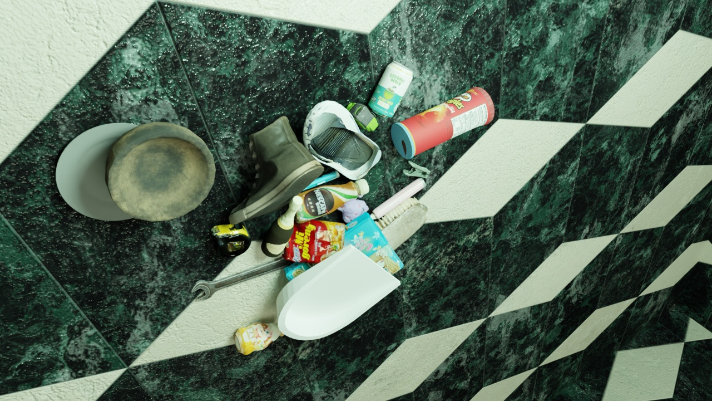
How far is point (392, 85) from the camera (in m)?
0.967
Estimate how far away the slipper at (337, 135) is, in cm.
99.2
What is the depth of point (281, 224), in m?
0.977
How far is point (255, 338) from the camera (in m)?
1.148
